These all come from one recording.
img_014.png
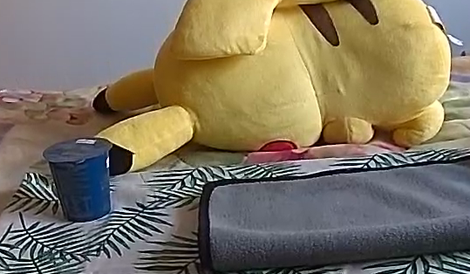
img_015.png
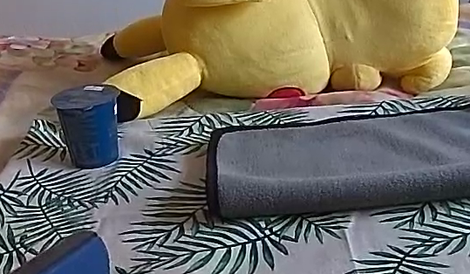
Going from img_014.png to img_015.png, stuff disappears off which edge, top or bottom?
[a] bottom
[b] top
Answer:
b
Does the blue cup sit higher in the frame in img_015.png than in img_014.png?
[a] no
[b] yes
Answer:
b
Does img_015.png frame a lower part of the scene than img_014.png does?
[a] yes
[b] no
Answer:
a
